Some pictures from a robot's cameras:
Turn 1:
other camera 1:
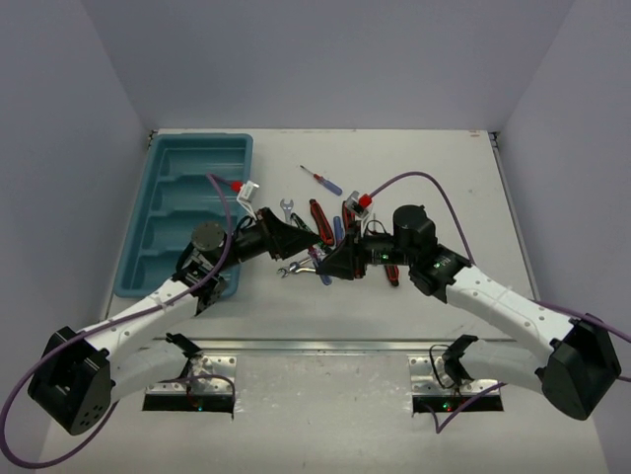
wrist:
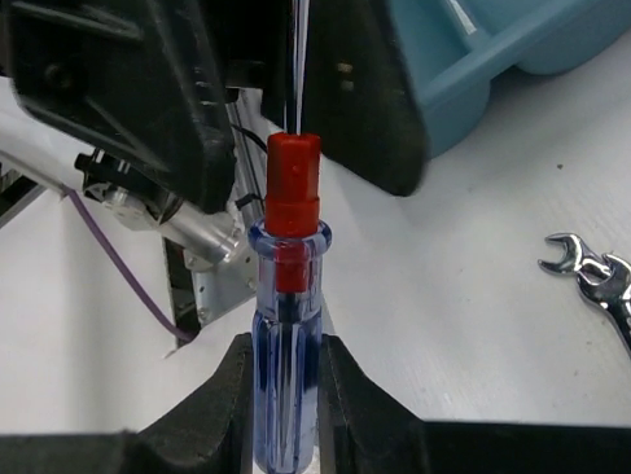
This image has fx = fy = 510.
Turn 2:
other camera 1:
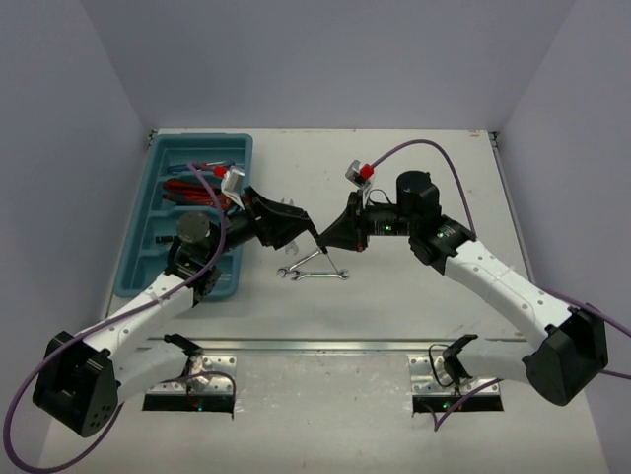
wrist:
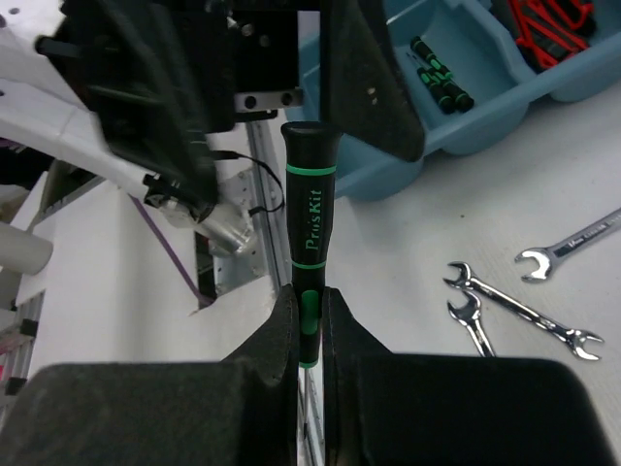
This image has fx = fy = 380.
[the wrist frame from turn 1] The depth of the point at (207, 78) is 0.090 m.
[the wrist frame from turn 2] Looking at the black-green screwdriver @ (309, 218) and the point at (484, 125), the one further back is the point at (484, 125).
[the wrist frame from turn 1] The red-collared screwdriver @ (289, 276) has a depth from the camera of 0.120 m.
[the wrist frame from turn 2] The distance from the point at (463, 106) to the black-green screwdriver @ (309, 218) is 0.422 m.
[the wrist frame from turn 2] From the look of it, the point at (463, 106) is 0.464 m from the camera.
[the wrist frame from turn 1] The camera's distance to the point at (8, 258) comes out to 0.782 m.
